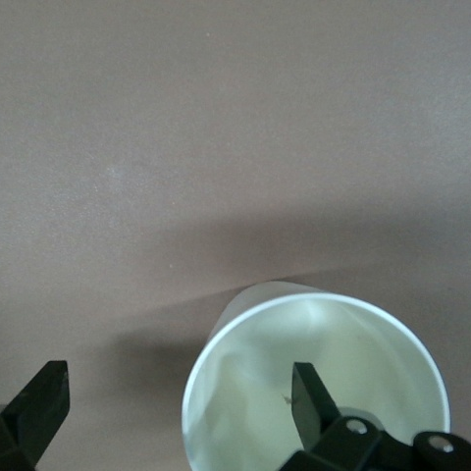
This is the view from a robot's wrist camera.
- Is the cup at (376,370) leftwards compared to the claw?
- nope
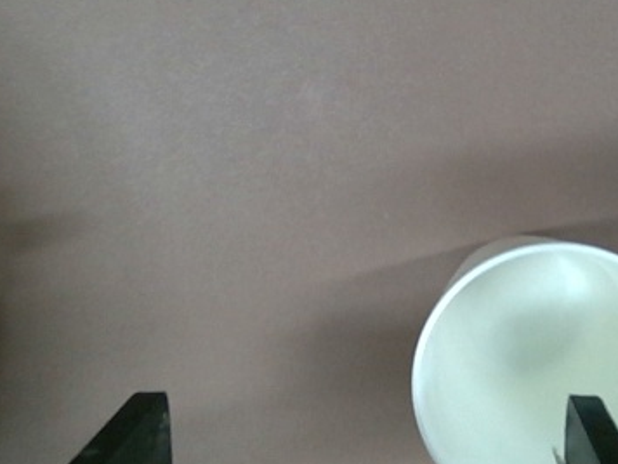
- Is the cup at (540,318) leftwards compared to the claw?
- nope
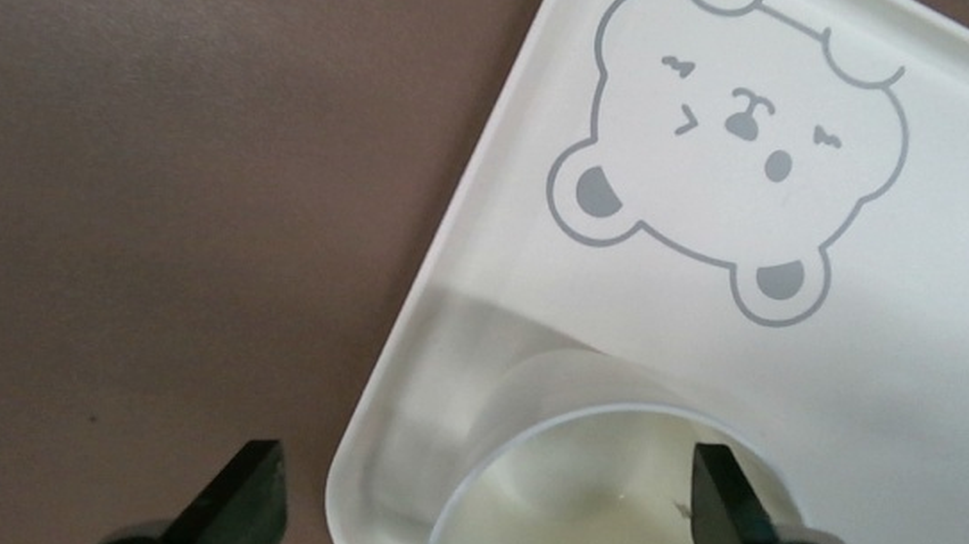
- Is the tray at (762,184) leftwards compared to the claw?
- nope
